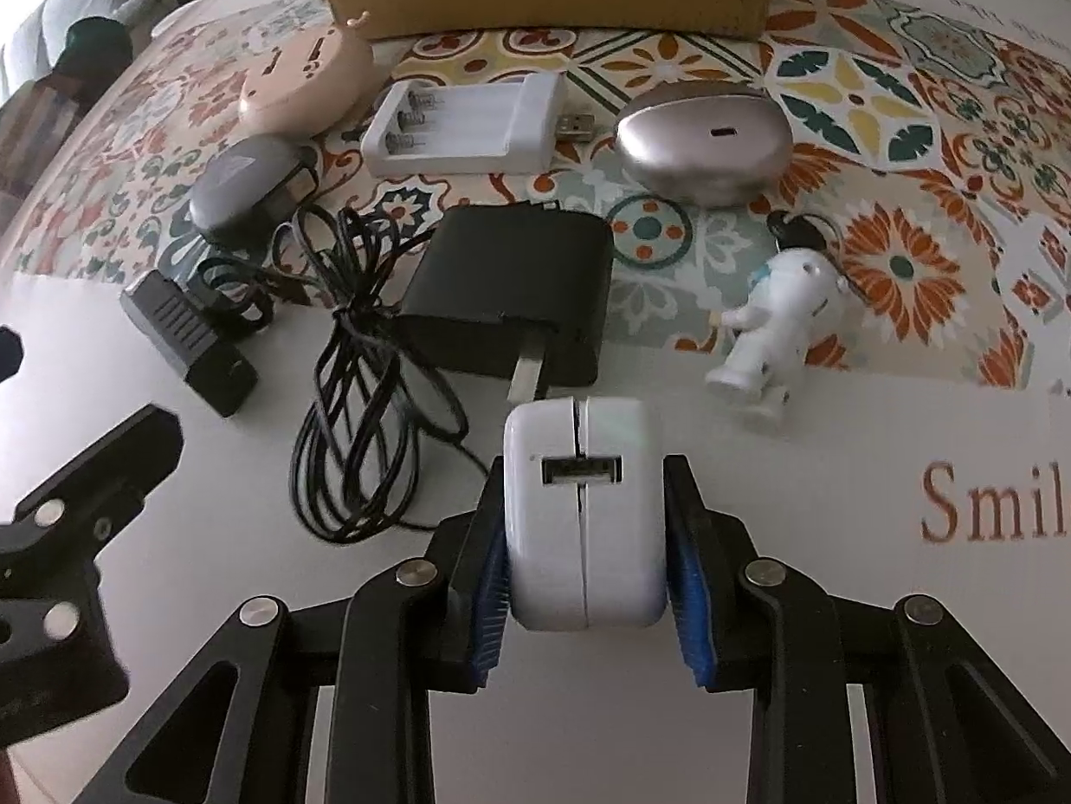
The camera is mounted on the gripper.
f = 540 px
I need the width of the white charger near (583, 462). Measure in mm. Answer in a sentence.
The estimated width of the white charger near (583, 462) is 27 millimetres.
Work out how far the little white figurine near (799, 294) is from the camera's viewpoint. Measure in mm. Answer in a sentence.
The distance between the lens and the little white figurine near (799, 294) is 131 millimetres.
